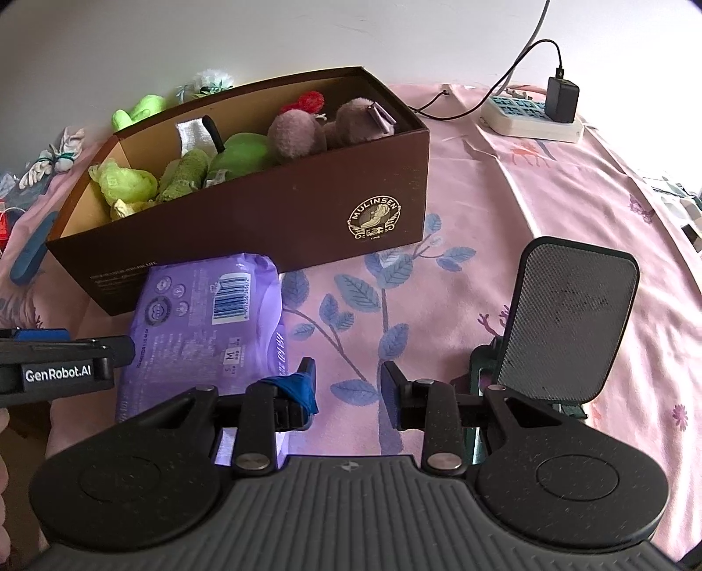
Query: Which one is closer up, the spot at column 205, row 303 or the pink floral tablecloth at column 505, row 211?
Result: spot at column 205, row 303
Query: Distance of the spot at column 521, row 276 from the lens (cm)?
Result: 13.1
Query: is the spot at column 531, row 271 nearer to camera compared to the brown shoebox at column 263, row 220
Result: yes
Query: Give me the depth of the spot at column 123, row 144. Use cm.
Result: 31.1
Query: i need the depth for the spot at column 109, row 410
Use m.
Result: 0.208
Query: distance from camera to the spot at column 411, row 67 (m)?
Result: 0.530
